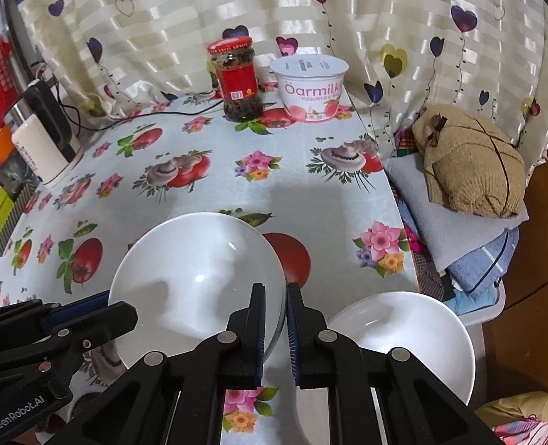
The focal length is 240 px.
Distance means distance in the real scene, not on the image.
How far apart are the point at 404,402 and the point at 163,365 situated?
74 mm

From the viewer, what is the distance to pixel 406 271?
181 mm

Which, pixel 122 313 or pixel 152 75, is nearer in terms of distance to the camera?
pixel 122 313

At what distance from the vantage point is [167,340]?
0.138 metres

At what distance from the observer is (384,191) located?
235mm

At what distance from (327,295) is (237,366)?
0.132 meters

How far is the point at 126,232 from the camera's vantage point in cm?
25.1

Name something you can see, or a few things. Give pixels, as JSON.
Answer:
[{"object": "kettle", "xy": [40, 148]}]

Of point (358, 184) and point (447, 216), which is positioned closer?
point (358, 184)

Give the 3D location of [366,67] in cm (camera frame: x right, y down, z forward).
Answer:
(15.4, -25.7, 31.0)

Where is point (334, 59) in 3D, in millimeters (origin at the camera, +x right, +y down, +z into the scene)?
(95, -257, 299)

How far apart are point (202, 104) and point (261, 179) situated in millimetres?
278

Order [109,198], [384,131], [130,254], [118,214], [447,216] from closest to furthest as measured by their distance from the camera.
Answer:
[130,254]
[118,214]
[109,198]
[447,216]
[384,131]

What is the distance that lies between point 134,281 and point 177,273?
32mm

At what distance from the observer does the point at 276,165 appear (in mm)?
283

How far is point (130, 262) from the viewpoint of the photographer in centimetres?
13.5

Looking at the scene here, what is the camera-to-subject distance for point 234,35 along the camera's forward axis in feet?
1.022

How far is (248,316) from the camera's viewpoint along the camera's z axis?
9.2cm
